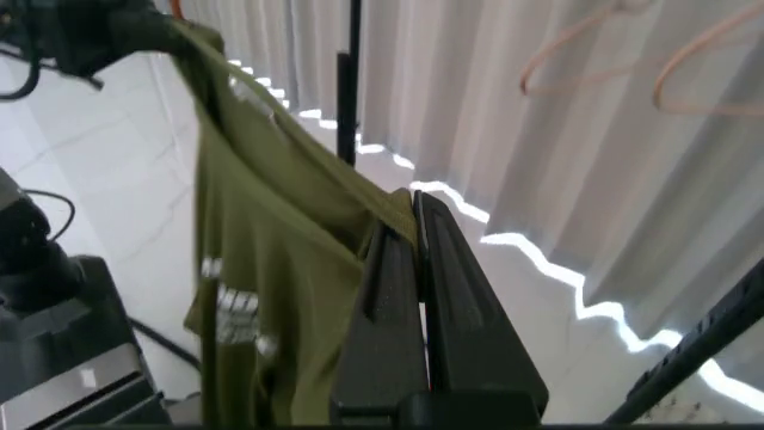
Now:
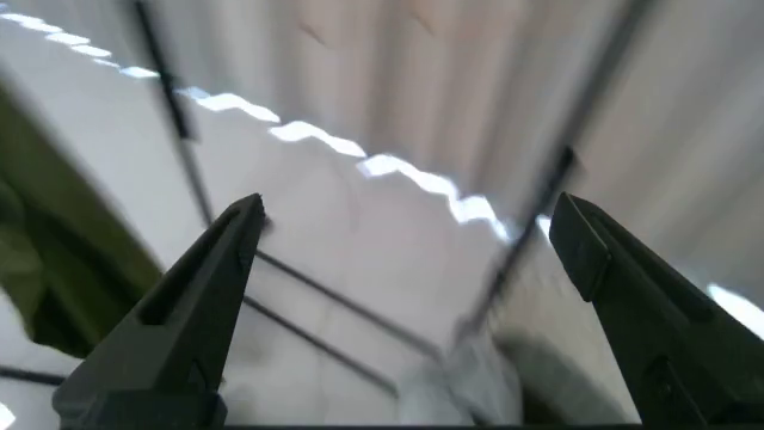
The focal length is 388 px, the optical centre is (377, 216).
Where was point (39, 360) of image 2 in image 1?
[180, 333]
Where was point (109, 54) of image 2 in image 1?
[289, 96]
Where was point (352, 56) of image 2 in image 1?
[505, 126]
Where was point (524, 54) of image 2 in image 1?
[704, 149]
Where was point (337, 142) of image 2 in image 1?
[468, 204]
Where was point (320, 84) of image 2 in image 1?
[466, 147]
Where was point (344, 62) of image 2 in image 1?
[495, 130]
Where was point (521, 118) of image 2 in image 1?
[686, 217]
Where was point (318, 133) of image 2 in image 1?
[451, 191]
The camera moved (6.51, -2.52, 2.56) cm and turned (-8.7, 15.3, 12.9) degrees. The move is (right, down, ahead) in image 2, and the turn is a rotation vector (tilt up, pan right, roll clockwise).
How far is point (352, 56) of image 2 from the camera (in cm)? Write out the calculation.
Match in image 1: (505, 126)
Lens distortion: small
With the camera's turn undone = (505, 126) rotated by (8.7, -15.3, -12.9) degrees = (372, 51)
Disparity in x = 372 − 352 = 20 px
Pixels from centre = 372 − 377 = -5 px
Depth = (focal length × move right − pixels from centre × move ahead) ÷ disparity = (388 × 6.51 − (-5) × 2.56) ÷ 20 = (2525.88 − (-12.8)) ÷ 20 = 2538.68 ÷ 20 = 126.9 cm
